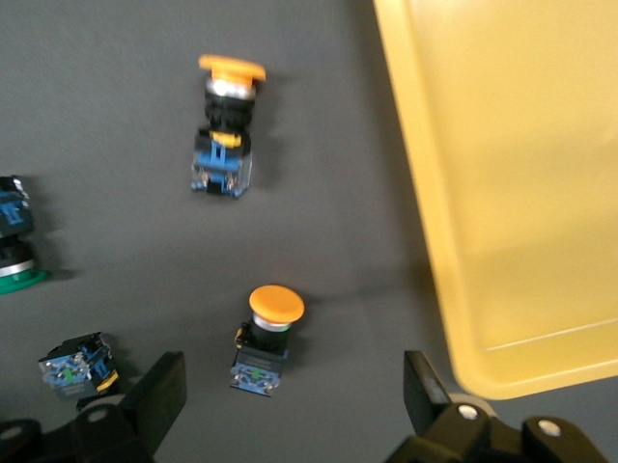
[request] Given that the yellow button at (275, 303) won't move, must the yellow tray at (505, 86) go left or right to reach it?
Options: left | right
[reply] left
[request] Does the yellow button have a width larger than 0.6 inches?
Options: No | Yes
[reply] Yes
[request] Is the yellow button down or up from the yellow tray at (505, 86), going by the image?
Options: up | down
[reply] down
